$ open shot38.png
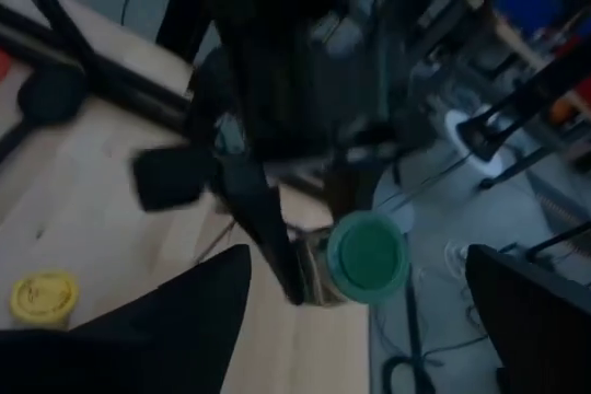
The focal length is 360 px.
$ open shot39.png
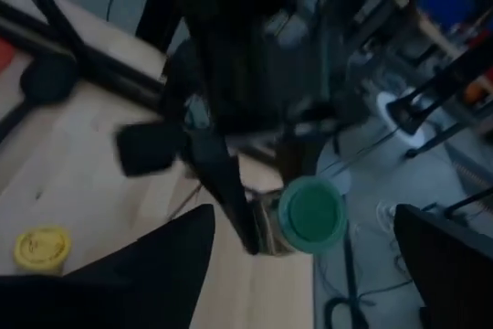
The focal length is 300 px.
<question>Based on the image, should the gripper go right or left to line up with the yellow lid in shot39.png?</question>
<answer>Left</answer>
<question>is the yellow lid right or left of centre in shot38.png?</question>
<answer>Left</answer>
